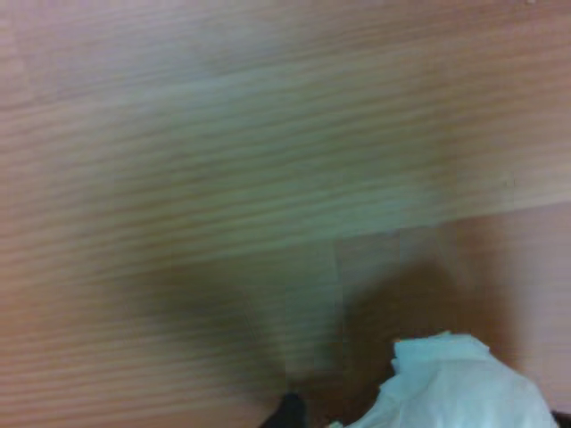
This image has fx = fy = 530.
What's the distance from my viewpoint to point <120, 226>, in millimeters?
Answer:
Around 118 mm
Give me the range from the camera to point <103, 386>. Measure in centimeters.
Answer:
Around 13.0 cm
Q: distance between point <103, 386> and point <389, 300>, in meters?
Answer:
Around 0.072 m
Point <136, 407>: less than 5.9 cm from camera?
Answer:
No
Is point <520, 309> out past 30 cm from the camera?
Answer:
No
